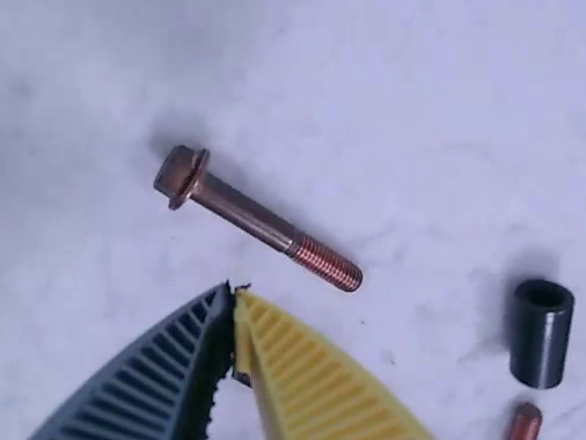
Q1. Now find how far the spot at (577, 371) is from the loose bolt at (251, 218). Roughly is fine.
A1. around 14 cm

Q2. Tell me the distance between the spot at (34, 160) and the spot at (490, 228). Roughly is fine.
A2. around 15 cm

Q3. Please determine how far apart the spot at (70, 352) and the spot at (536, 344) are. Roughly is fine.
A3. around 17 cm

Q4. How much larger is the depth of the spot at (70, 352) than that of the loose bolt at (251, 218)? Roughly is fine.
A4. around 3 cm

